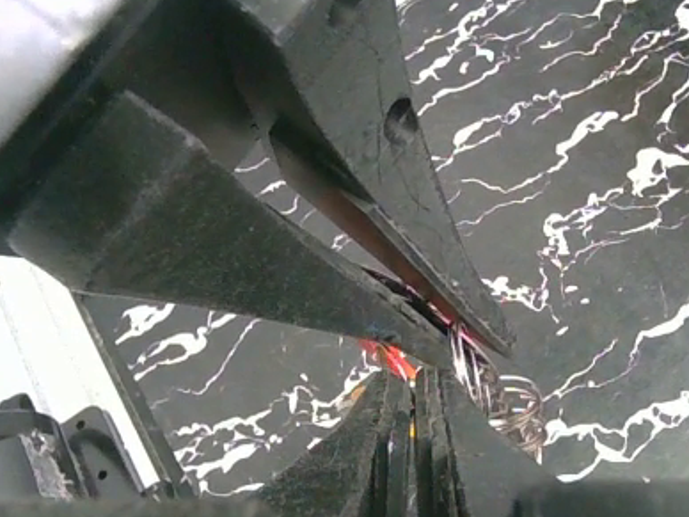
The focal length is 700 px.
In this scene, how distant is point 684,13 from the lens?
1.646ft

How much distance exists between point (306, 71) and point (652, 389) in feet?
1.137

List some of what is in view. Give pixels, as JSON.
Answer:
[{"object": "keyring", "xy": [510, 393]}, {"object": "red key", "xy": [391, 363]}]

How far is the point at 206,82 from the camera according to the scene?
0.344 ft

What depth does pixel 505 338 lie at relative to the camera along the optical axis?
16.7 centimetres

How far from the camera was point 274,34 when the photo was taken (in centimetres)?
8.1

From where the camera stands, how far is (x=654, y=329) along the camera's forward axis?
0.389 meters

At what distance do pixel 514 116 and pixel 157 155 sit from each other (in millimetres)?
449

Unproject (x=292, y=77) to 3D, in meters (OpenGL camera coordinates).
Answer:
(-0.006, 0.022, -0.089)

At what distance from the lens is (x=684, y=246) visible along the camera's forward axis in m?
0.409

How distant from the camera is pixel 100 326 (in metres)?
0.503

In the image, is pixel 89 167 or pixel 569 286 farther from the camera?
pixel 569 286

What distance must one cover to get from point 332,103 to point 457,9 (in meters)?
0.507

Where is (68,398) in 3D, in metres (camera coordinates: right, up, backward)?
(-0.181, -0.093, -0.481)

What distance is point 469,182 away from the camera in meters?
0.478

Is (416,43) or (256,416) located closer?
(256,416)

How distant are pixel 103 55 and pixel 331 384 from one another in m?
0.367
